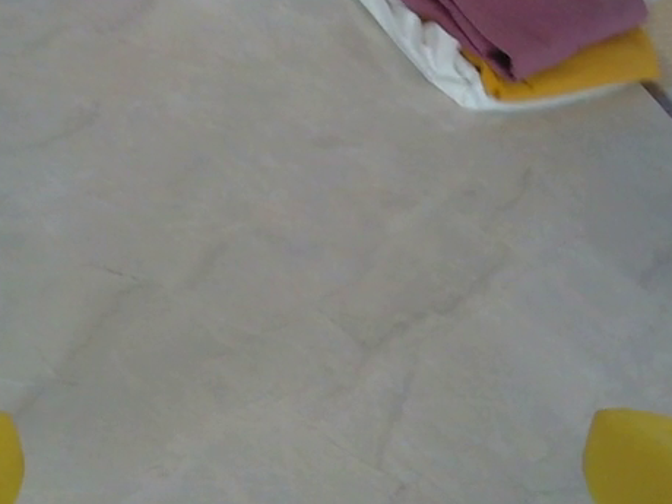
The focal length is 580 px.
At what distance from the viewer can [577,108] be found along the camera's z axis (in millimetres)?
575

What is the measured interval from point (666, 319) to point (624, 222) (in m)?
0.09

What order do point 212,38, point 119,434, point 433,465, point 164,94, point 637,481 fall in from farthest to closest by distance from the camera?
point 212,38
point 164,94
point 433,465
point 119,434
point 637,481

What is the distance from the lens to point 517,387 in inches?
14.78

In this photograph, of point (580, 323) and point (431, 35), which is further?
point (431, 35)

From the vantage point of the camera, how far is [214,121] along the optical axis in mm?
411

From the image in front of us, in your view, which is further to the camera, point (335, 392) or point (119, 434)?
point (335, 392)

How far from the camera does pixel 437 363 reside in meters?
0.36

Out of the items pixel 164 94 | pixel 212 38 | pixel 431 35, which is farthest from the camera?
pixel 431 35

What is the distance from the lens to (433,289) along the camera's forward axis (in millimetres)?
395

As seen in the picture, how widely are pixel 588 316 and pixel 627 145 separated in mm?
229

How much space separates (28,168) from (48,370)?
0.435ft

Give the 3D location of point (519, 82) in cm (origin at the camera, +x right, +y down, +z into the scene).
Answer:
(16.0, -14.8, 50.5)

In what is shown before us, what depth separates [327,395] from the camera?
13.00 inches

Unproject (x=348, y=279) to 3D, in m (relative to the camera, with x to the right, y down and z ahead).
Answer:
(0.008, 0.018, 0.377)

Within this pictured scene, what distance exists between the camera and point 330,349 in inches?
13.60

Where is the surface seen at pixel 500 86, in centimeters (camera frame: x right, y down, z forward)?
(14.1, -14.3, 49.7)

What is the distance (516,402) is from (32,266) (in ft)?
0.99

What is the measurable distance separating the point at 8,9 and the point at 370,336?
0.36 m

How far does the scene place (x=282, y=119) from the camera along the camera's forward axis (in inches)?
17.11

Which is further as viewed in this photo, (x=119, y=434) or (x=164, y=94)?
(x=164, y=94)

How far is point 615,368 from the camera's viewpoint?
0.41 meters

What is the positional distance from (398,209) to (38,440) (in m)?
0.27
